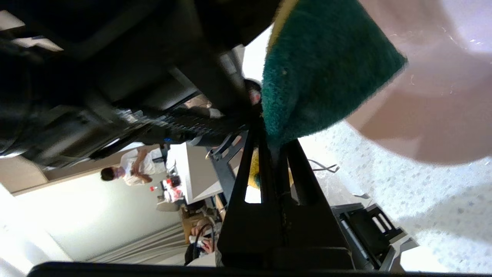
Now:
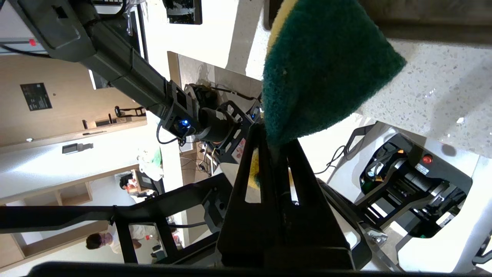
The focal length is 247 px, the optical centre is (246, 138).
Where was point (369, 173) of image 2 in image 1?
hidden
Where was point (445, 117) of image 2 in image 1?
out of view
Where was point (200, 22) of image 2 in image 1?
out of view
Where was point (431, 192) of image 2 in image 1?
hidden
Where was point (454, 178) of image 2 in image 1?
out of view
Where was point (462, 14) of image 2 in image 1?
out of view
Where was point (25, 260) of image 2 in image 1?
[48, 184]
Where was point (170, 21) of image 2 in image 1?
out of view
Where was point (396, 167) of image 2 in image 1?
hidden
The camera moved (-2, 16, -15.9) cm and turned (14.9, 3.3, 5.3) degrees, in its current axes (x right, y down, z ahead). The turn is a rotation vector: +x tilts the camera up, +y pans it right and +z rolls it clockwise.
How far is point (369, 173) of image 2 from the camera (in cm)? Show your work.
Match in image 1: hidden, so can't triangulate
Depth: about 105.4 cm
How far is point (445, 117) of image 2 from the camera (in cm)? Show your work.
Match in image 1: out of view, so can't triangulate
Depth: about 25.9 cm
